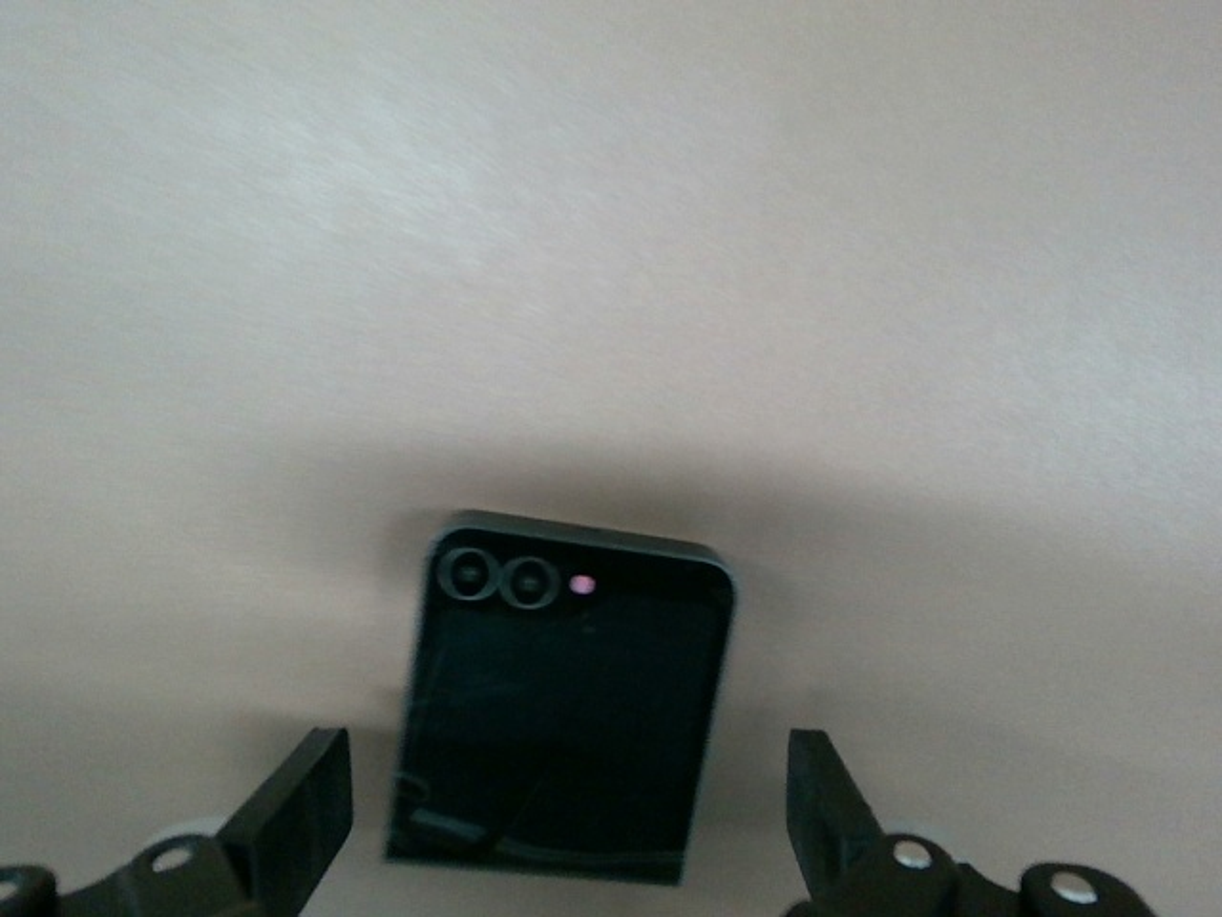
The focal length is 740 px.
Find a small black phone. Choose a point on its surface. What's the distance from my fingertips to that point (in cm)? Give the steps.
Where the fingertips would meet: at (570, 746), depth ≈ 16.4 cm
Small black phone: at (566, 669), depth ≈ 15.7 cm
Ahead = object depth − fingertip depth = 15.7 − 16.4 = -0.7 cm
Right of the fingertips ≈ 0.0 cm
Down from the fingertips ≈ -1.9 cm
Distance = √(ahead² + right² + down²) = √((-0.7)² + 0.0² + (-1.9)²) = 2.0 cm
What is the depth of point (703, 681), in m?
0.161
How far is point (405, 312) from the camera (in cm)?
16.5
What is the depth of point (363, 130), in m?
0.159
